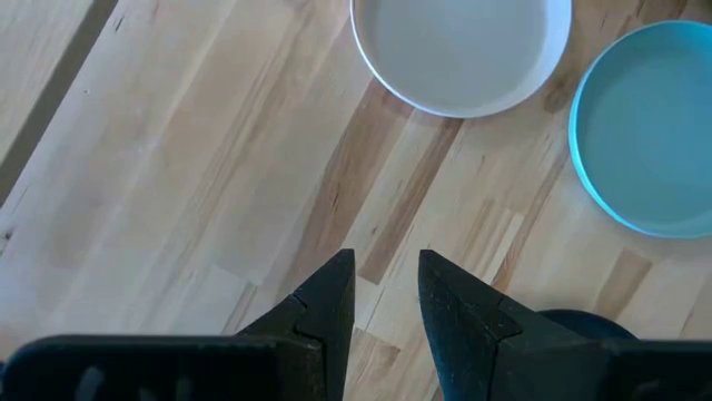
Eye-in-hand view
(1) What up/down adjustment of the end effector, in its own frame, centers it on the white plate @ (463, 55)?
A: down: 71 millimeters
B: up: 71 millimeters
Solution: B
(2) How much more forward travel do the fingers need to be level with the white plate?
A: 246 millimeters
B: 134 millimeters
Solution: A
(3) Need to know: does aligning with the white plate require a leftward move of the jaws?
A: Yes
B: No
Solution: B
